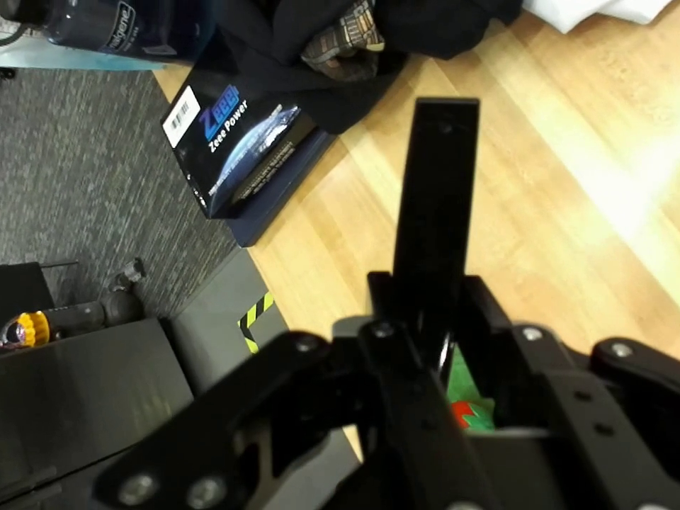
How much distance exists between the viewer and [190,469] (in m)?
0.08

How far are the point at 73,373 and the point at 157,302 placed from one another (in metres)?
0.64

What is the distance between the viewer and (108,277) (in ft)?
10.32

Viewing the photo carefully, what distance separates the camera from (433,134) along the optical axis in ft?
0.49

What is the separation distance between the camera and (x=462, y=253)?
152mm

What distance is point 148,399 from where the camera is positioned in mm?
2401

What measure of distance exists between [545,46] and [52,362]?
7.814 ft

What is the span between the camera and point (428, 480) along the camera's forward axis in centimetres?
7.2

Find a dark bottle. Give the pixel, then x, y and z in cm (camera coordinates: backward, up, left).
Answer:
[130,28], at (-45.3, 19.8, 18.3)

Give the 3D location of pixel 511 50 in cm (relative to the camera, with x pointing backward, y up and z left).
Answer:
(-36.5, 14.3, -12.0)

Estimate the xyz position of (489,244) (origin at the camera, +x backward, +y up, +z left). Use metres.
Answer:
(-0.393, 0.008, -0.112)

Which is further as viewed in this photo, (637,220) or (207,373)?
(207,373)

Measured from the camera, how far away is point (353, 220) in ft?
1.56

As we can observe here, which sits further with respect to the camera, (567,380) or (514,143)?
(514,143)

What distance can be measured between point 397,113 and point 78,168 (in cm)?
330.5

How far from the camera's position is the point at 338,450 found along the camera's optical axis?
1.98 meters

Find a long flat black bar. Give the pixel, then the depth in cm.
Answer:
[437,185], 15.1 cm

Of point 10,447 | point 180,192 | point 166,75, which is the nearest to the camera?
point 166,75

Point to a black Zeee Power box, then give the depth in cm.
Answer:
[230, 149], 48.6 cm

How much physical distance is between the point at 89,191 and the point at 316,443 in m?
3.44
